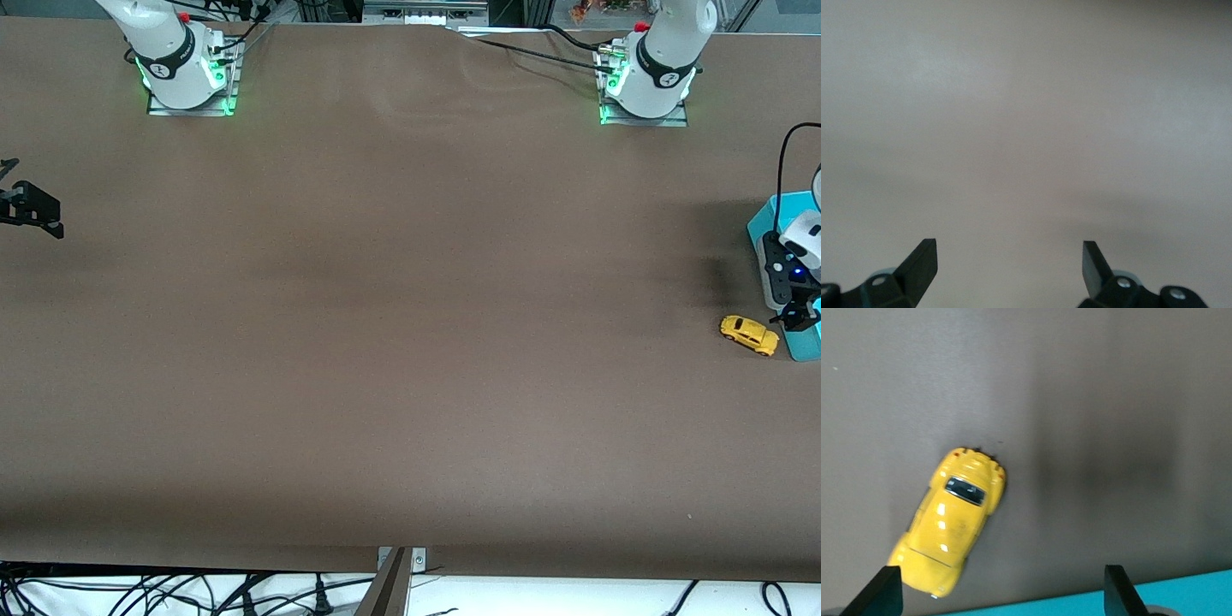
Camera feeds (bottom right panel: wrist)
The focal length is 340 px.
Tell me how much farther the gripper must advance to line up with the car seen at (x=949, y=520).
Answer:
~0.045m.
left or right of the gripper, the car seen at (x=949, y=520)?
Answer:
Left.
